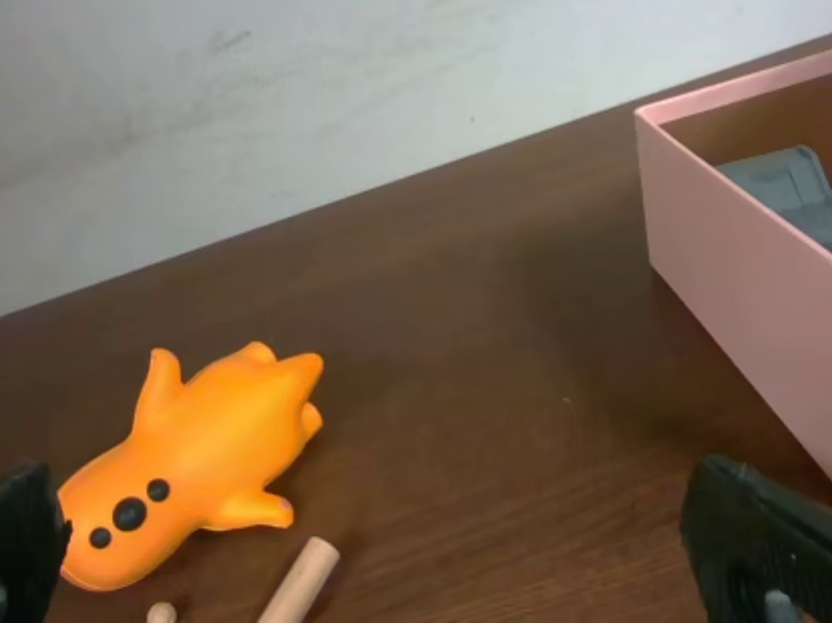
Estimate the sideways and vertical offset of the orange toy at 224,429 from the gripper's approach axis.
7.3 cm left; 13.5 cm down
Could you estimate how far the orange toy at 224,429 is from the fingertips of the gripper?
23.1 cm
